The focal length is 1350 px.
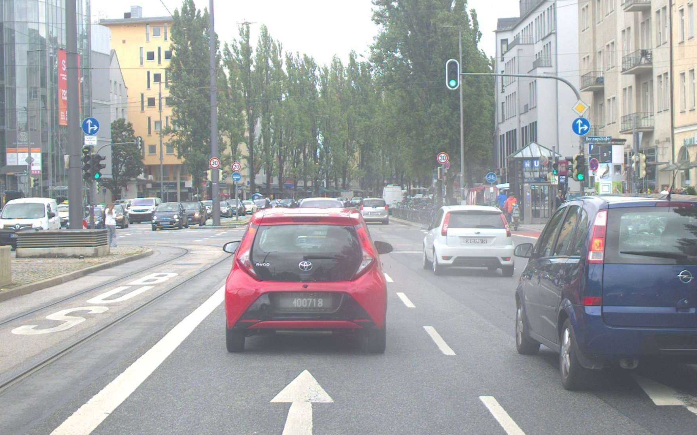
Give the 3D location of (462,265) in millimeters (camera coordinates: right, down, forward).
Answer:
(2276, 949, 27135)

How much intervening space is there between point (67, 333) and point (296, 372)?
427 centimetres

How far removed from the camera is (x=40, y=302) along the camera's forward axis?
809 inches

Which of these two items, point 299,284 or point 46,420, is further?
point 299,284

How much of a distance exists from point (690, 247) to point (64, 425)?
549 cm

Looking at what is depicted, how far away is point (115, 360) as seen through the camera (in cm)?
1295

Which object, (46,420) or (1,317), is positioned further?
(1,317)

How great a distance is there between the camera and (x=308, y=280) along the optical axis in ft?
41.7

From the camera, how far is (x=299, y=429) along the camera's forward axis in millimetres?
9103

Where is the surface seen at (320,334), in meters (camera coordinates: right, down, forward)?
(-0.26, 1.09, 12.71)

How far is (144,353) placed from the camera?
528 inches

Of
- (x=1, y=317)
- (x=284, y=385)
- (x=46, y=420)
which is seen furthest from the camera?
(x=1, y=317)

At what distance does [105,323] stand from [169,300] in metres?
3.80

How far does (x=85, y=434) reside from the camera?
348 inches

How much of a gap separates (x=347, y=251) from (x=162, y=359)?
2066mm

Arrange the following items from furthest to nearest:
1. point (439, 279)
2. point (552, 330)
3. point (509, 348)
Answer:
1. point (439, 279)
2. point (509, 348)
3. point (552, 330)

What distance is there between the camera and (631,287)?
10100 millimetres

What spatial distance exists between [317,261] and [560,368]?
2483 mm

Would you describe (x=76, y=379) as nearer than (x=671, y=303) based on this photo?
No

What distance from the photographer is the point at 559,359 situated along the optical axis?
1334cm

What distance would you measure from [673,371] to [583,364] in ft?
2.41

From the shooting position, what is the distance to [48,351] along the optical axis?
13.7 meters

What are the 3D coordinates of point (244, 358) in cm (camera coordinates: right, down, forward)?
(-99, 134, 1292)
